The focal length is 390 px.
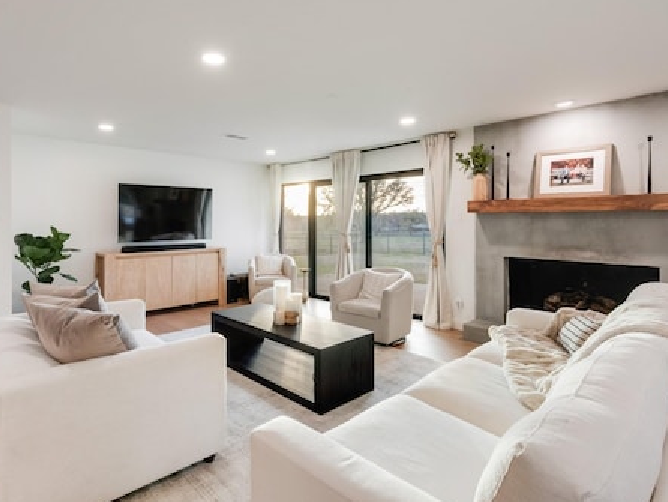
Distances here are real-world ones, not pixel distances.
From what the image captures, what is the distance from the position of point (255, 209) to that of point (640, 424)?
6519 millimetres

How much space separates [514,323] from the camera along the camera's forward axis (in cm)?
282

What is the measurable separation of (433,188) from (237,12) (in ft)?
11.2

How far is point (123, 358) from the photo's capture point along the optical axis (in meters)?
1.68

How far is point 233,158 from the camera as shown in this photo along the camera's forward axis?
6.30m

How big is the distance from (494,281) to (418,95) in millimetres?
2211

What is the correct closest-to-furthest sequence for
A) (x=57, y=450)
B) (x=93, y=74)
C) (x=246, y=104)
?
(x=57, y=450), (x=93, y=74), (x=246, y=104)

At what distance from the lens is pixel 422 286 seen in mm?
5275

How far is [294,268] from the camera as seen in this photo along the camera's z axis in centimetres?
605

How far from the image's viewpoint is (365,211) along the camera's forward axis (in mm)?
5799

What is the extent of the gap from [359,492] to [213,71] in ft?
8.65

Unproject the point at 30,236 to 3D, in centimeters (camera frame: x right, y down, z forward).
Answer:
(-338, -16, 400)

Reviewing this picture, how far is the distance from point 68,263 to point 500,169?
5.35 meters

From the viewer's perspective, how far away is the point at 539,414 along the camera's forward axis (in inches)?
36.0

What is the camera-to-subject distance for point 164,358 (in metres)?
1.77

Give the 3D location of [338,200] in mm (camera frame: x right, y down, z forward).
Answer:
(28, -768, 5872)

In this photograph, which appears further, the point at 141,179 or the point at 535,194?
the point at 141,179

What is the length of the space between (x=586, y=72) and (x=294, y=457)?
3.19m

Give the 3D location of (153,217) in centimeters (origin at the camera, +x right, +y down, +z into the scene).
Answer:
(-264, -50, 542)

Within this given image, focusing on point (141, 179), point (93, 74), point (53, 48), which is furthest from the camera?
point (141, 179)

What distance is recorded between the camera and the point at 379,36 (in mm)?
2248

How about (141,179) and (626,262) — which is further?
(141,179)

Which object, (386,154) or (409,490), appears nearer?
(409,490)
